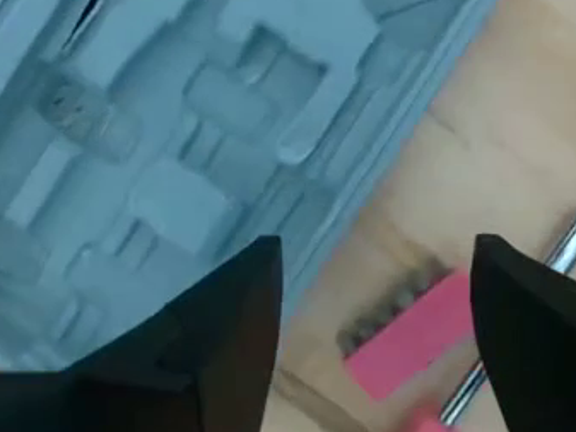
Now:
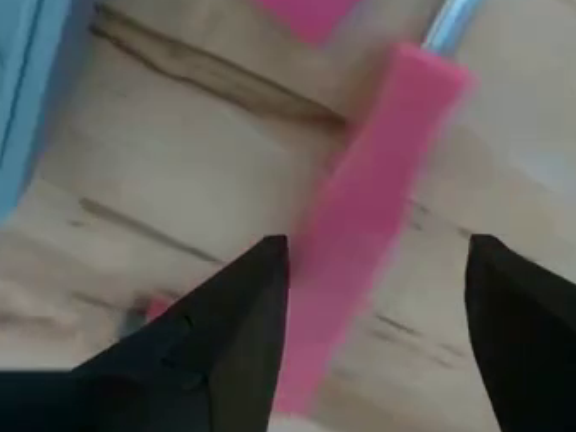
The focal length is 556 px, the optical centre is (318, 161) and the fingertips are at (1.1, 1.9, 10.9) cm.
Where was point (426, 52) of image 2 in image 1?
[442, 425]
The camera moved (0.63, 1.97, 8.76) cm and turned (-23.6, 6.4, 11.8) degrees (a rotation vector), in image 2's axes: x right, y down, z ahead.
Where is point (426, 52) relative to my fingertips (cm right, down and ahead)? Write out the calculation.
Match in image 1: (442, 425)
Lens distortion: small
With the camera's turn undone = (442, 425) rotated by (23.6, -6.4, -11.8) degrees = (393, 156)
Shift in y = 156 - 52 = 104 px
Pixels from centre = 156 - 161 = -5 px
Depth = (focal length * move down - pixels from centre * move ahead) / shift = (556 * 1.97 - (-5) * 8.76) / 104 = (1095.32 - (-43.8)) / 104 = 1139.12 / 104 = 11.0 cm
Right of the camera = (x - centre x) * depth / focal length = (426 - 318) * 11.0 / 556 = 2.1 cm
Down from the camera = (y - centre y) * depth / focal length = (52 - 161) * 11.0 / 556 = -2.2 cm
From the fingertips = (right, down, depth) - fingertips = (2.1, -2.2, 11.0) - (1.1, 1.9, 10.9) = (1.0, -4.1, 0.1) cm
Is that point where the fingertips would close? no
